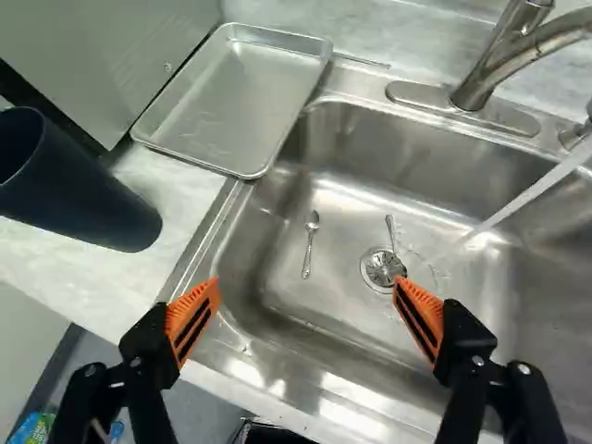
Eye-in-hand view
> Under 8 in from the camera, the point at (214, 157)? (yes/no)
no
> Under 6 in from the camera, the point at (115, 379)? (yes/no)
yes
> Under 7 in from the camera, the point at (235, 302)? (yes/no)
no
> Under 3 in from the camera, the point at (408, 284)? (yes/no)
no
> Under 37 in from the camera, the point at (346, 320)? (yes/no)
yes
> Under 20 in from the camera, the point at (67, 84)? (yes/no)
yes
